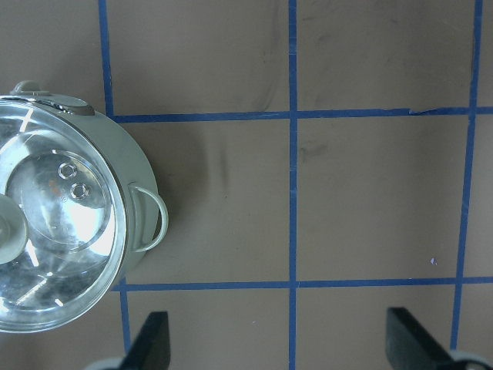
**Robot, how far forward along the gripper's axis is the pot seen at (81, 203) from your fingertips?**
About 27.5 cm

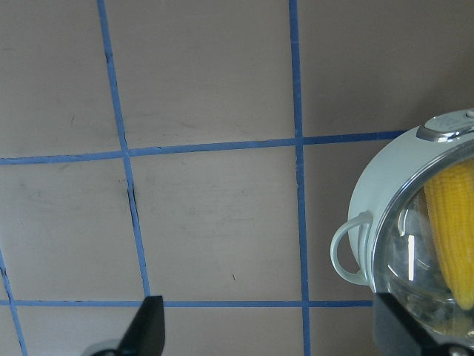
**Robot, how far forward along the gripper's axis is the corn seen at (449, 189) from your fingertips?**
About 19.2 cm

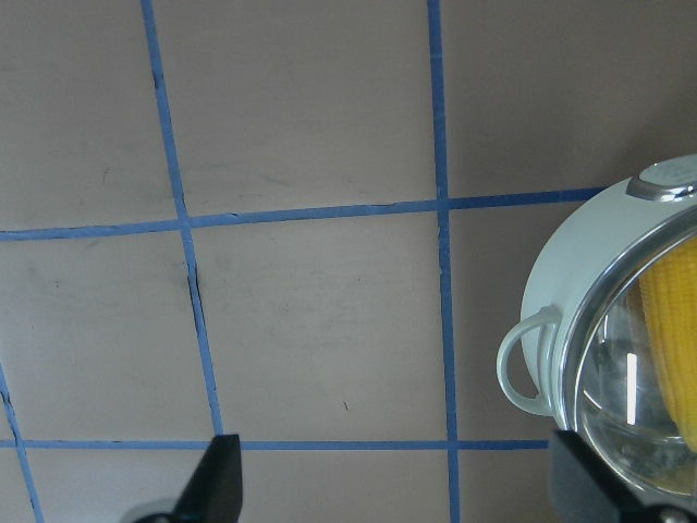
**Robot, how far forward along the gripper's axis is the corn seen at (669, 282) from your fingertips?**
About 18.5 cm

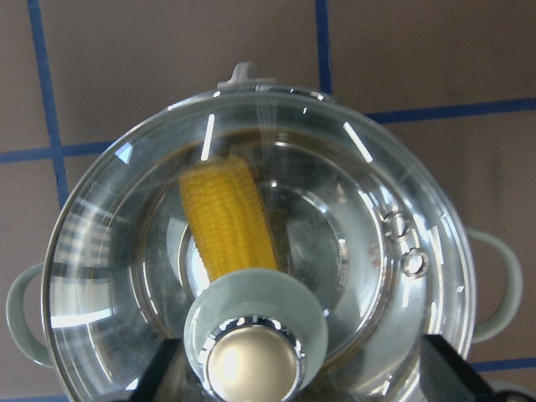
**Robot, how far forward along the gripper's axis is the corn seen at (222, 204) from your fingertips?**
About 9.1 cm

